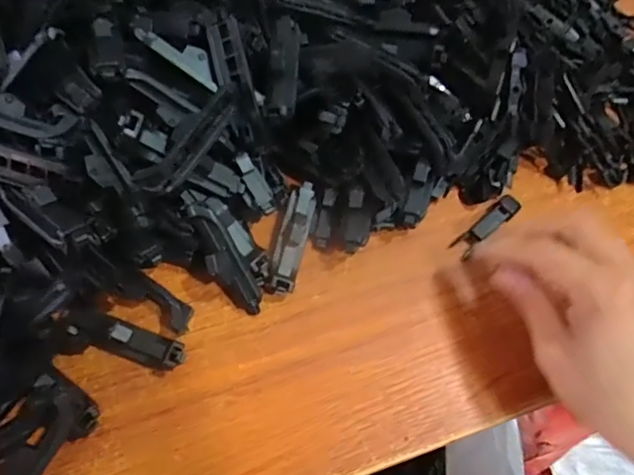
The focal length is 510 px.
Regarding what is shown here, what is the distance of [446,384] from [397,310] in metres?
0.051

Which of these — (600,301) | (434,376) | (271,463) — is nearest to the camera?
(600,301)

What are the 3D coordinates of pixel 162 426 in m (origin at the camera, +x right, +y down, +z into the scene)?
(-0.084, 0.103, 0.275)

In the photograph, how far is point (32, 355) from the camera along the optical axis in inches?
10.55

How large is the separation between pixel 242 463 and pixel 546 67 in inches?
12.02

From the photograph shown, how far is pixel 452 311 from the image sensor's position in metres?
0.320

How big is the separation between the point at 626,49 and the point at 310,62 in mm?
235

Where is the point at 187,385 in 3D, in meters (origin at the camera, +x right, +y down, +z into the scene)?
(-0.073, 0.083, 0.285)

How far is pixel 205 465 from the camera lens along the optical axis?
0.875 feet

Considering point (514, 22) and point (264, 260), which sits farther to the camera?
point (514, 22)

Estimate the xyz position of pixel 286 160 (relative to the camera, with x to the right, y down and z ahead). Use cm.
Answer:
(-2.0, -5.0, 33.3)

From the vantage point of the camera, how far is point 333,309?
1.030ft

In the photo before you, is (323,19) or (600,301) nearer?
(600,301)

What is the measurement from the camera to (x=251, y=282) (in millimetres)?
295

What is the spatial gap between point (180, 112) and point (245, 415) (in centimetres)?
16.9

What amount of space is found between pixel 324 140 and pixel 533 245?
0.449ft

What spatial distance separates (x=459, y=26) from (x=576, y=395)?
23.4 cm

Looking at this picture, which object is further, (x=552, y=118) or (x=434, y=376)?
(x=552, y=118)

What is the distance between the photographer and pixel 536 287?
0.888 ft

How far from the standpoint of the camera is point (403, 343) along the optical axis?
0.309 meters

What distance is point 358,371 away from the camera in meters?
0.299

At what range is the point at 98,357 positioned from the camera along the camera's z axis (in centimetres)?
28.7

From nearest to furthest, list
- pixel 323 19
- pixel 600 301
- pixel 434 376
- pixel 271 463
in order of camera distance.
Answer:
pixel 600 301 → pixel 271 463 → pixel 434 376 → pixel 323 19
